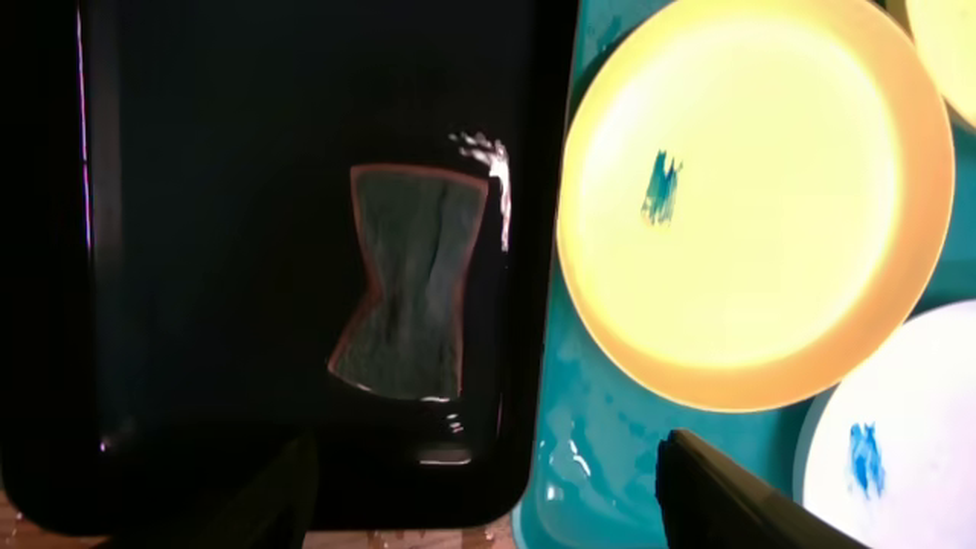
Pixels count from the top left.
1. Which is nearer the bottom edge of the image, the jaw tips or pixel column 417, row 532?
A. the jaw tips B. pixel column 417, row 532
B
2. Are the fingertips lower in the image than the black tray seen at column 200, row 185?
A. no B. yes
B
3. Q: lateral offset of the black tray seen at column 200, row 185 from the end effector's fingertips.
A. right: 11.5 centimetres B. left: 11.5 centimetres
B
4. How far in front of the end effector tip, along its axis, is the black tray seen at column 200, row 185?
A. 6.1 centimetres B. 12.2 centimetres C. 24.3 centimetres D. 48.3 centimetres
B
